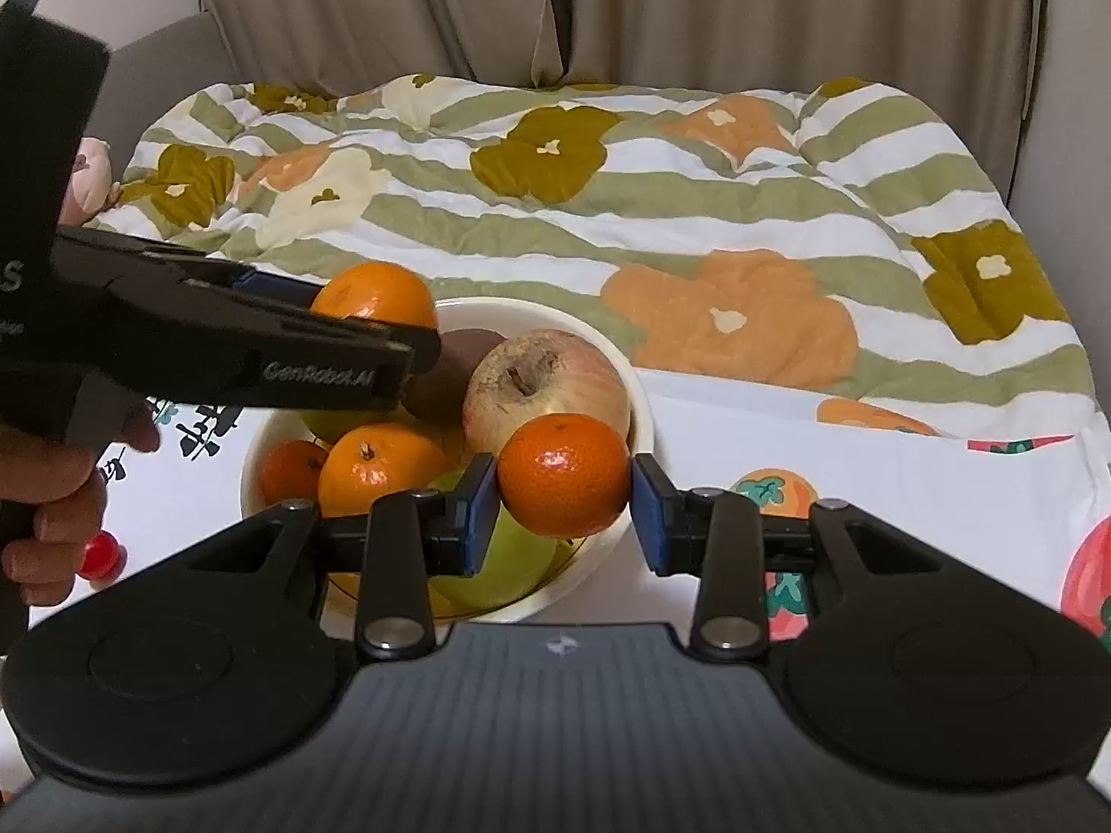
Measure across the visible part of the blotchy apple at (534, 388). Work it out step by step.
Actual size ≈ 6.6 cm
Opposite edges: (463, 398), (620, 378)
Apparent size = √((620 − 463)² + (398 − 378)²) = 158 px
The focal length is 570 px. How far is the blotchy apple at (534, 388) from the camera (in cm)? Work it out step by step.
Distance from the camera = focal length × actual size ÷ apparent size = 570 × 6.6 ÷ 158 = 23.8 cm
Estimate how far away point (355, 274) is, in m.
0.225
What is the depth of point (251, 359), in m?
0.116
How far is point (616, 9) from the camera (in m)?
1.078
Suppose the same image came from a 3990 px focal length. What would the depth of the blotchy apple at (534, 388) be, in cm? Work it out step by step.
Distance from the camera = focal length × actual size ÷ apparent size = 3990 × 6.6 ÷ 158 = 166.7 cm
